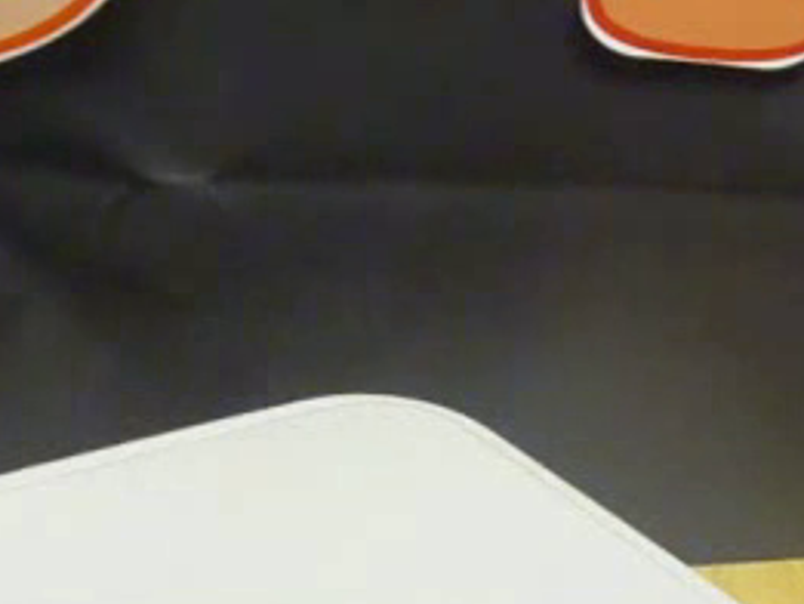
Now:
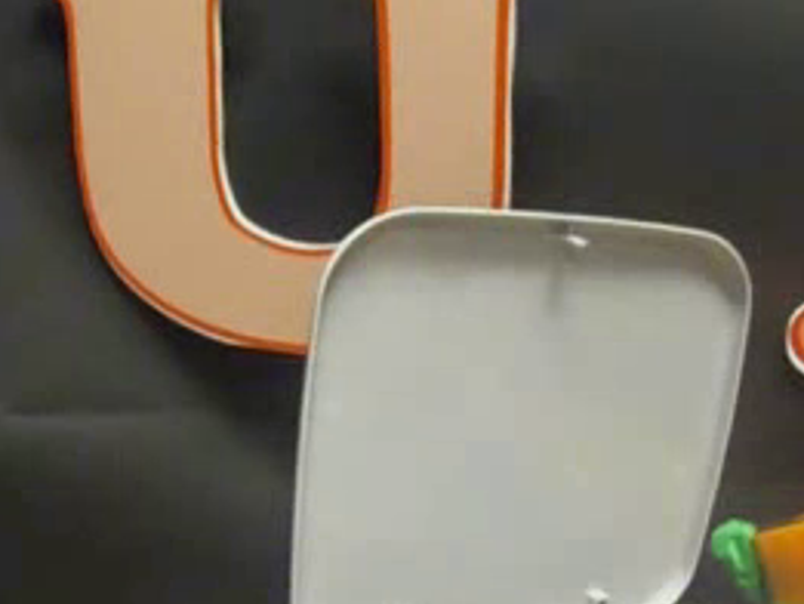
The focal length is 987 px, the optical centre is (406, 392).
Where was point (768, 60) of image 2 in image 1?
out of view
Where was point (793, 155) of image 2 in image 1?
out of view
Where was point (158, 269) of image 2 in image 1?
out of view
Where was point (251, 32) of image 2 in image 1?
out of view
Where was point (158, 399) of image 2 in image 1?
out of view
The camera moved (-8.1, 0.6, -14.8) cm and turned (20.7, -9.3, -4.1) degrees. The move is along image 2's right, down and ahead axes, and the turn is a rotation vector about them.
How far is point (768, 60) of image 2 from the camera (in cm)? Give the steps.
Match in image 1: out of view, so can't triangulate
Depth ≈ 52.1 cm
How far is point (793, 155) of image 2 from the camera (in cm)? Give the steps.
Match in image 1: out of view, so can't triangulate
Depth ≈ 53.2 cm
